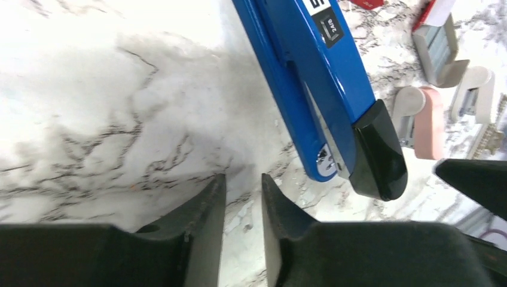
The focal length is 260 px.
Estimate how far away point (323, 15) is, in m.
0.11
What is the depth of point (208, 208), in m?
0.09
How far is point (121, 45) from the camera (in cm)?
10.8
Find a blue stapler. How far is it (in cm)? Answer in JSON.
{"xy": [338, 124], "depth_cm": 13.7}
